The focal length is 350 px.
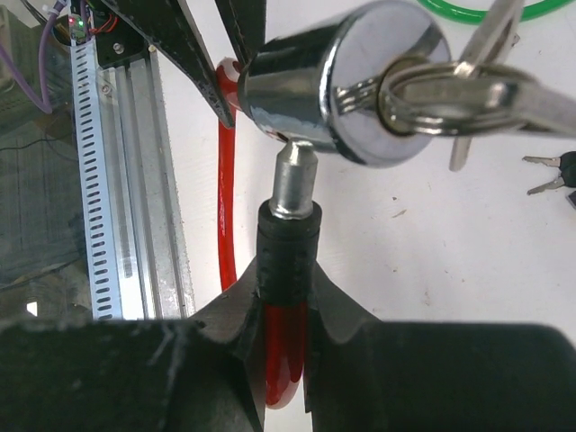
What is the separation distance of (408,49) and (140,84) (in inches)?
18.13

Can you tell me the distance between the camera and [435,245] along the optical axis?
34.0 centimetres

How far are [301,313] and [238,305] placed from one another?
0.020 m

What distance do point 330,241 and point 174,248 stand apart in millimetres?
177

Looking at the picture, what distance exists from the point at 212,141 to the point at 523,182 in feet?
1.072

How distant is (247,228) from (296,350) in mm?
282

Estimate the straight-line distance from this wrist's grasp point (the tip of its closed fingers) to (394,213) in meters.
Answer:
0.231

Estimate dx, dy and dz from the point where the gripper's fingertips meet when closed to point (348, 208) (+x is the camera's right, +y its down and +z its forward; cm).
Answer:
(6.3, -2.8, 21.3)

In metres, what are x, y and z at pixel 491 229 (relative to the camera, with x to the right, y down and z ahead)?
(0.194, 0.011, 0.332)

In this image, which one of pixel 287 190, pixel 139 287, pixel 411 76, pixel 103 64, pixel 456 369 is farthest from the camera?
pixel 103 64

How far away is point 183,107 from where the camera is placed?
0.422 m

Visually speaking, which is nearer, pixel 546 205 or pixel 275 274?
pixel 275 274

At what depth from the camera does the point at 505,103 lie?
0.170 ft

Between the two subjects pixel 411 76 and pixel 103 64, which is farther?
pixel 103 64

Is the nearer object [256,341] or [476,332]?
[476,332]

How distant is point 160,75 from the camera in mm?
438

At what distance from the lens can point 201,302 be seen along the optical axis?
0.376 m

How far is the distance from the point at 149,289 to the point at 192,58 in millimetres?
324

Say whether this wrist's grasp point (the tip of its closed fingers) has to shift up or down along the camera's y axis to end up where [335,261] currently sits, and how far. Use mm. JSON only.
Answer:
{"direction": "down", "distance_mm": 26}

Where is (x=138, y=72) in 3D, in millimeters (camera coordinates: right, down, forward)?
(-196, -189, 450)

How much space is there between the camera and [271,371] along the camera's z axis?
0.106 metres

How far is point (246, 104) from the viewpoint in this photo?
84 millimetres

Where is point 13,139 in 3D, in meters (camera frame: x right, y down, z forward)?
(-0.446, -0.127, 0.561)

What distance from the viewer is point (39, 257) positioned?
1.633 ft

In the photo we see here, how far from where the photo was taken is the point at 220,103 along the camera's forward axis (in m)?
0.151

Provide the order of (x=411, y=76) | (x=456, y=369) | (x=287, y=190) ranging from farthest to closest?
(x=287, y=190)
(x=411, y=76)
(x=456, y=369)

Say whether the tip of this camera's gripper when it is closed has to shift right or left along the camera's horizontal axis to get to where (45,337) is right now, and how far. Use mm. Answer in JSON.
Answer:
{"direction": "left", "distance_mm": 22}
